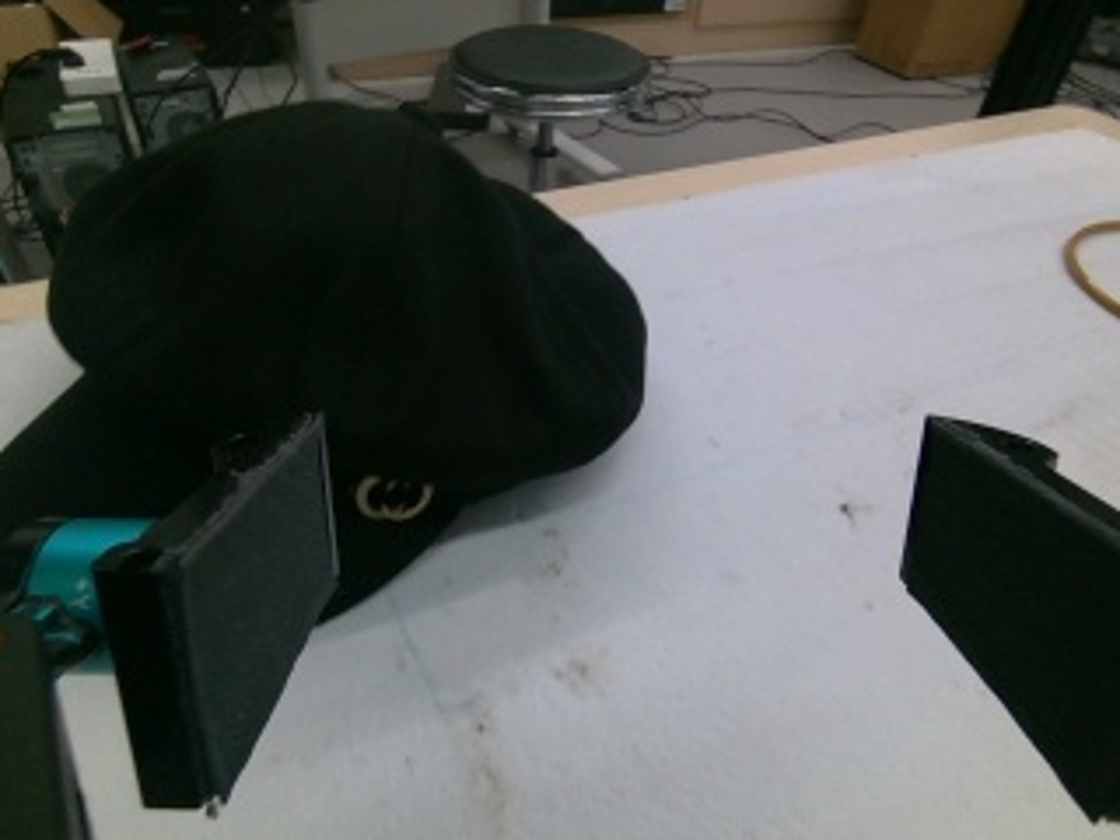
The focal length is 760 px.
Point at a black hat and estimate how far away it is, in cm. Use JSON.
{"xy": [306, 271], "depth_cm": 22.3}
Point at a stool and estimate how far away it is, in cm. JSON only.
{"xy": [544, 75], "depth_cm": 110.2}
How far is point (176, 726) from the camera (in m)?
0.07
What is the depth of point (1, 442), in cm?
29.9
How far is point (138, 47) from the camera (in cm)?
153.8
